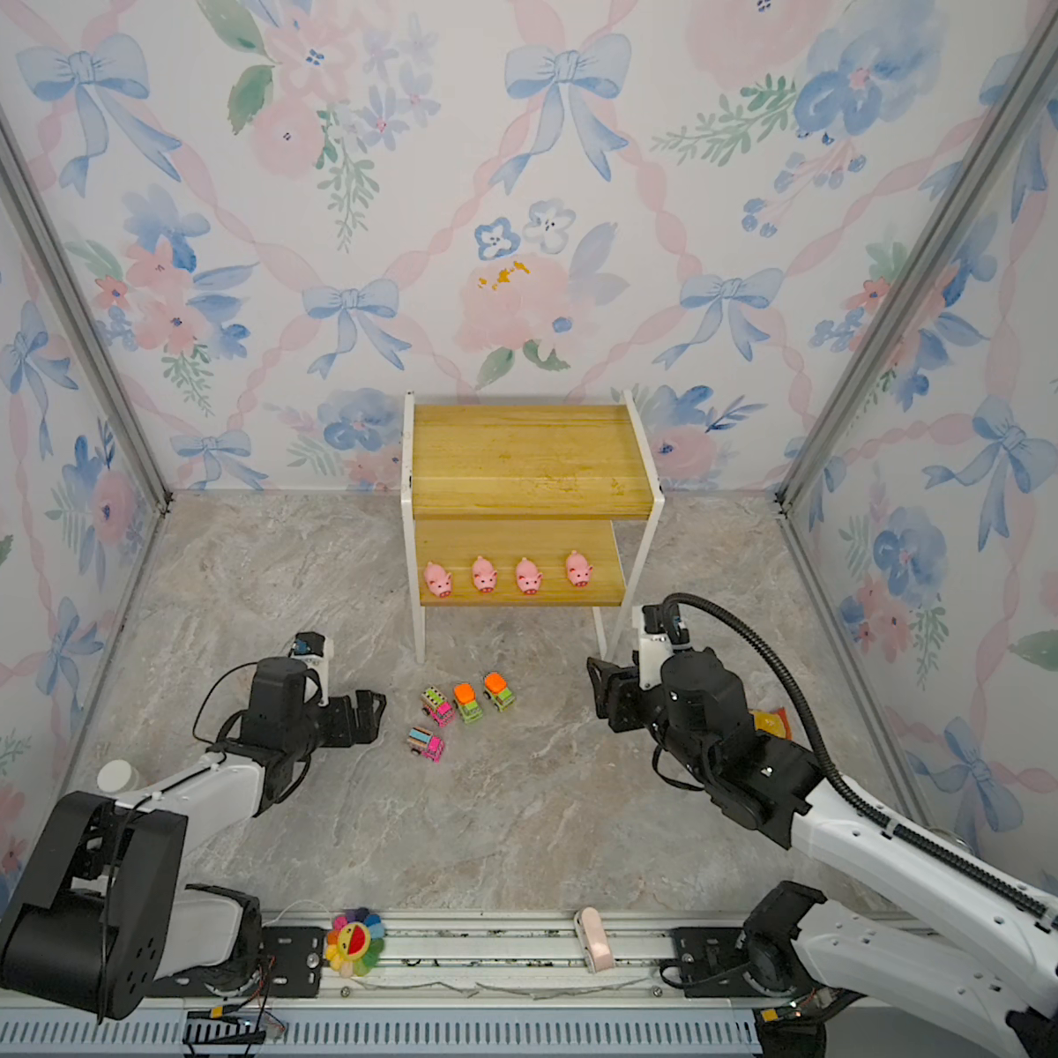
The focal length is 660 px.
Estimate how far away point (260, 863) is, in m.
0.83
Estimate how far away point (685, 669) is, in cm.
61.5
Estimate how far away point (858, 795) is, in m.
0.53
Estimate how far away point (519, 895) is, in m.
0.81
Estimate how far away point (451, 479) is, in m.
0.79
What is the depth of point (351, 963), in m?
0.75
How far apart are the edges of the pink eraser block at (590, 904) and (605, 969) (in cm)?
7.2
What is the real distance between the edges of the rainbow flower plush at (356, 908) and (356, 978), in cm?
7.0
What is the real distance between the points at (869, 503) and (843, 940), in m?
0.69
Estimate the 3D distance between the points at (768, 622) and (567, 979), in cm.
61.7
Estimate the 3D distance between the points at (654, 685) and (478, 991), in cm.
39.8
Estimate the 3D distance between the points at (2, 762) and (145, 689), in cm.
20.0
